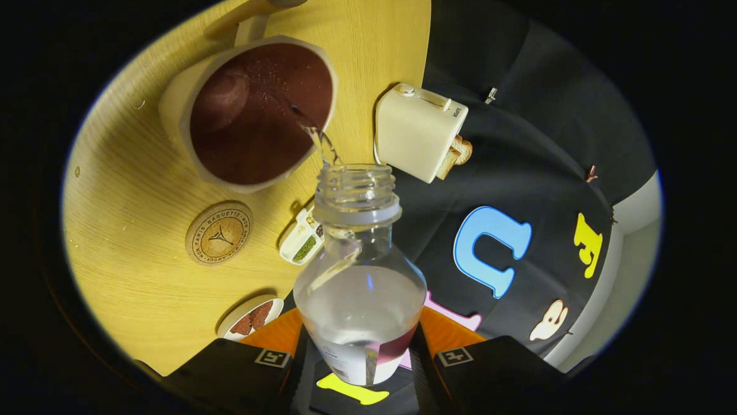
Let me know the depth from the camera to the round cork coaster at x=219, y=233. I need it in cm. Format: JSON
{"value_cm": 17.9}
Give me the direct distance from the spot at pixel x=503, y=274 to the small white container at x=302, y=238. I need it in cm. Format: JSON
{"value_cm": 64.8}
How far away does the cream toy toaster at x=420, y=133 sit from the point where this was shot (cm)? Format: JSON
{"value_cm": 33.0}
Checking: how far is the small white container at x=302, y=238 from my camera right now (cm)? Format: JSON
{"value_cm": 33.3}
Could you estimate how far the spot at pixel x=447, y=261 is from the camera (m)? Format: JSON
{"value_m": 0.586}
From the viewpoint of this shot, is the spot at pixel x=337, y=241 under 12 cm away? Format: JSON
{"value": true}
